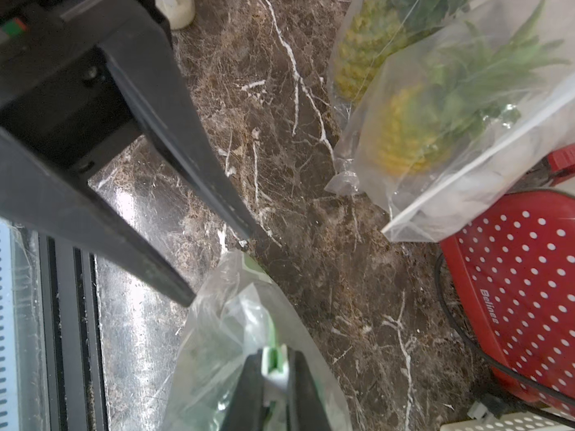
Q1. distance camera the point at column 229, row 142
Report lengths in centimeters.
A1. 39.5

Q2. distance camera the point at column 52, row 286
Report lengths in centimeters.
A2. 33.3

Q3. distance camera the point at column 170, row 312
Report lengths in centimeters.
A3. 35.3

